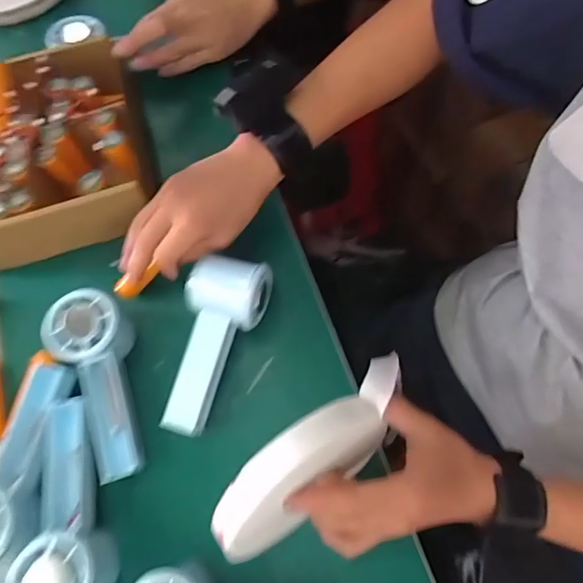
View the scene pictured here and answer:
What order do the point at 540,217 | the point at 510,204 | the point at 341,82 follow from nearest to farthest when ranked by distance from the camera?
the point at 540,217 → the point at 341,82 → the point at 510,204

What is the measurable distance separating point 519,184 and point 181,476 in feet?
2.170

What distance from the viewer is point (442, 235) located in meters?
1.115

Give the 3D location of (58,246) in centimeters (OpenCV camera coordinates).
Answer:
(-22.8, -4.4, 45.3)

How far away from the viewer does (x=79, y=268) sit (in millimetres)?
464

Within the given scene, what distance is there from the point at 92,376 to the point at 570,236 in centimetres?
39.1

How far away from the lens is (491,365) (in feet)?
1.407

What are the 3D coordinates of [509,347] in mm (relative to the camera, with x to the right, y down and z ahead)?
(195, 50, 415)

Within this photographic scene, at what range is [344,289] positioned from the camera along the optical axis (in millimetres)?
1234

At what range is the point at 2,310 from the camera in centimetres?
45.8

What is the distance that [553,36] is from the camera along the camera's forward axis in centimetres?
31.3

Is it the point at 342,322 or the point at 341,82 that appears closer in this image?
the point at 341,82

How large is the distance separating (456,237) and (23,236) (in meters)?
0.892

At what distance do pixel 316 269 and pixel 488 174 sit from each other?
0.575 meters

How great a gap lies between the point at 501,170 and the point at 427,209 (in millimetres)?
372

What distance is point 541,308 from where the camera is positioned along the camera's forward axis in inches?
14.27

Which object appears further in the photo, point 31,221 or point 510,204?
point 510,204

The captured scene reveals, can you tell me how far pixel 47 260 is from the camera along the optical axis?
46.4 cm

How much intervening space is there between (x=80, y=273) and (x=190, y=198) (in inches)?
6.72

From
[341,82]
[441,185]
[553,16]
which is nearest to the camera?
[553,16]

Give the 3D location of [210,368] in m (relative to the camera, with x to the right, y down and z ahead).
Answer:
(-0.068, 0.065, 0.390)

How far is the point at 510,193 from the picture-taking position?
0.754 metres

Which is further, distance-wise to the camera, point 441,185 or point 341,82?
point 441,185
